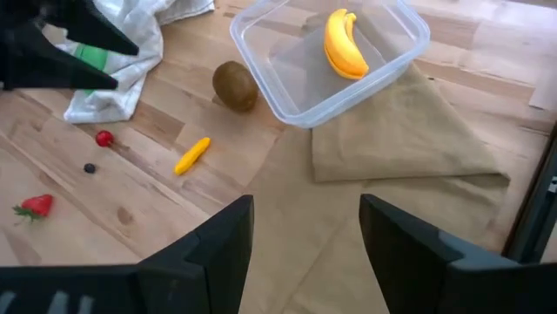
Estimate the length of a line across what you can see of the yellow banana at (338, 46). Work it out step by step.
Actual size ≈ 3.6 cm
Edge pixels: (325, 50), (355, 42)
Size in pixels = sqrt((355 - 325)^2 + (50 - 42)^2) = 31 px
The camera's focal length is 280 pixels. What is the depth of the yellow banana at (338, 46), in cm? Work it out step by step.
Distance from the camera = focal length * actual size / size in pixels = 280 * 3.6 / 31 = 32.5 cm
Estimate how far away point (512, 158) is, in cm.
28.1
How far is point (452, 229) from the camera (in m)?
0.28
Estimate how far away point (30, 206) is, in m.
0.41
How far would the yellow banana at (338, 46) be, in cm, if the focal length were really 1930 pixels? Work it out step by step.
Distance from the camera = focal length * actual size / size in pixels = 1930 * 3.6 / 31 = 224.1 cm
